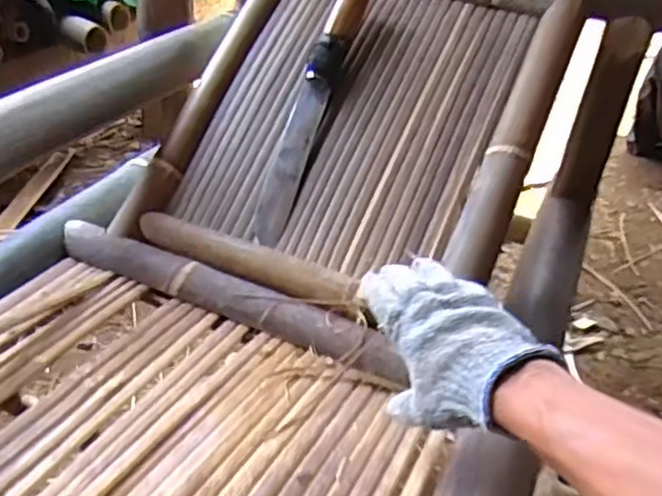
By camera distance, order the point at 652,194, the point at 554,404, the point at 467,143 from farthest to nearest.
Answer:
1. the point at 652,194
2. the point at 467,143
3. the point at 554,404

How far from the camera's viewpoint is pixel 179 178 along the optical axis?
787 millimetres

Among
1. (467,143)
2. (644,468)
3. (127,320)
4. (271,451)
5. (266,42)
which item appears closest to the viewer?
(644,468)

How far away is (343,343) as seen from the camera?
2.138 feet

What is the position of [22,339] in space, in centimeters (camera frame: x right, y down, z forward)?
(-28.5, 8.5, 61.5)

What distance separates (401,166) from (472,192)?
0.278 feet

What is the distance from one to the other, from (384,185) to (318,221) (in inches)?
3.24

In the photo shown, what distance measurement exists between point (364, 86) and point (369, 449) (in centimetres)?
43.5

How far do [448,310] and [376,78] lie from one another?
383 millimetres

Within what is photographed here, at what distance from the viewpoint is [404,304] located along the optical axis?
0.550 m

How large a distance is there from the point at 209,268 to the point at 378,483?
29.6cm

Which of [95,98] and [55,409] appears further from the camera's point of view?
[95,98]

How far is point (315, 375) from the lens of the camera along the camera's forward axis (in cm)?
62.9

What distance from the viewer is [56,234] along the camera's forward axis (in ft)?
2.452

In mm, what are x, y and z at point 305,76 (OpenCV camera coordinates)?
(-31, -199, 809)

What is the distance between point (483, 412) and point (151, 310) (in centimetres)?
37.6

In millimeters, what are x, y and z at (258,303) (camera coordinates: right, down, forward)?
(-72, 55, 675)

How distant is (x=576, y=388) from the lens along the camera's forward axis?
425 mm

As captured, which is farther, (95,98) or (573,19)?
(573,19)

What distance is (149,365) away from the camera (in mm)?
617

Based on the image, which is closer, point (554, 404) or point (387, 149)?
point (554, 404)

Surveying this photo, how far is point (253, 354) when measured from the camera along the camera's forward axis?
643mm

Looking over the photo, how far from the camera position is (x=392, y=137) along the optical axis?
2.570 ft
